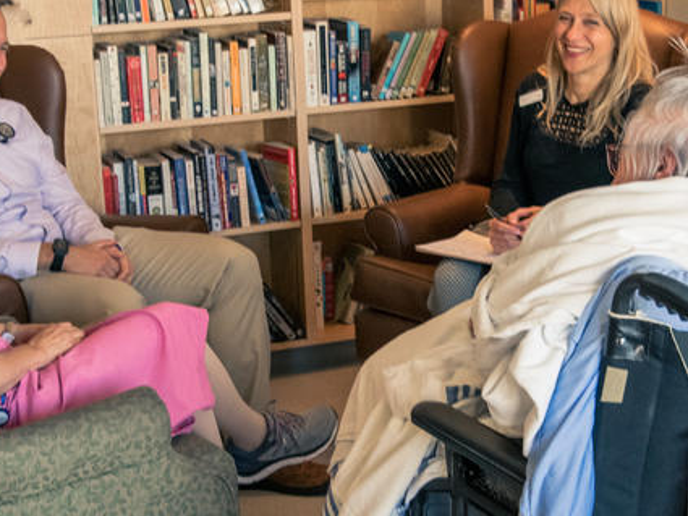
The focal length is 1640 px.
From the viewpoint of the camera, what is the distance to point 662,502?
2.16 meters

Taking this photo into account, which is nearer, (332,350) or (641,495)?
(641,495)

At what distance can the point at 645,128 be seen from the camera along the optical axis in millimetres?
2519

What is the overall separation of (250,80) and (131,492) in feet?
7.77

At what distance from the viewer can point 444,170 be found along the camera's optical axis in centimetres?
510

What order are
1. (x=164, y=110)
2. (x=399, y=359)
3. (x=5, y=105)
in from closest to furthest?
1. (x=399, y=359)
2. (x=5, y=105)
3. (x=164, y=110)

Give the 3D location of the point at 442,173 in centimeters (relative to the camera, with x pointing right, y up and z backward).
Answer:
(29, 26, -509)

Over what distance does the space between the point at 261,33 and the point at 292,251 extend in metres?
0.66

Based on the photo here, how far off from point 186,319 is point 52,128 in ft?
4.68

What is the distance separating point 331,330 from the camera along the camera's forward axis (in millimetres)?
5004

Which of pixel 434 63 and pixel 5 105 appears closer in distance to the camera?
pixel 5 105

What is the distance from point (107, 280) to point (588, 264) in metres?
1.80

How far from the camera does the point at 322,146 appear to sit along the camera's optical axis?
16.2ft

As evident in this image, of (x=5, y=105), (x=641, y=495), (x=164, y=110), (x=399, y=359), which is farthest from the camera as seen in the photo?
(x=164, y=110)

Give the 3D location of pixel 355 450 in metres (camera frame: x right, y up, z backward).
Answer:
(0.02, -0.29, -2.53)

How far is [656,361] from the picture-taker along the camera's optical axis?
6.89ft

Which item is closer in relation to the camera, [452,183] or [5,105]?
[5,105]

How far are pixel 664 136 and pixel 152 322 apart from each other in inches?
37.9

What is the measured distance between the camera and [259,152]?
16.4 ft

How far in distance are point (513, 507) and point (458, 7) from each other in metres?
3.10

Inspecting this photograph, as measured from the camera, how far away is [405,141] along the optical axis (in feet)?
17.5

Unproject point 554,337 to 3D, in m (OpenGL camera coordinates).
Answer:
(0.27, -0.10, -2.21)

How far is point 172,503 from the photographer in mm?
2661
